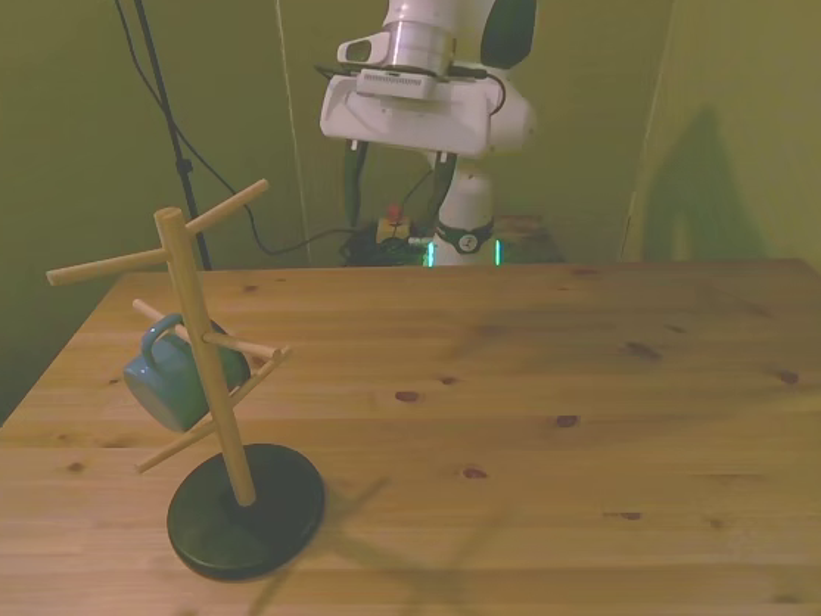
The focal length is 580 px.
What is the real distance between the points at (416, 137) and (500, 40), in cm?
16.7
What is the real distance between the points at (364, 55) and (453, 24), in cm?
10.1
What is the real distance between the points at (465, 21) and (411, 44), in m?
0.11
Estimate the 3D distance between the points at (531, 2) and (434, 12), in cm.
14.7
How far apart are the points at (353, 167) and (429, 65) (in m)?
0.14
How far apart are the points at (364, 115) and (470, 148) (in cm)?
13.0
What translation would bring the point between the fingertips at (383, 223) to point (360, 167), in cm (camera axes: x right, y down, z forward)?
-2.8, -6.6, -0.2
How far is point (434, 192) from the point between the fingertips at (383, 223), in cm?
7.2
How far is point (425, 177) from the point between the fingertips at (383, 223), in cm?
7.3
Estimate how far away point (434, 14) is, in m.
0.61
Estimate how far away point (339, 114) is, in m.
0.67
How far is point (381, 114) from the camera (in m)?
0.66
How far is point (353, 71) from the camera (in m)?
0.65
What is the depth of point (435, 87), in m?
0.63
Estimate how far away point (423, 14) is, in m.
0.61
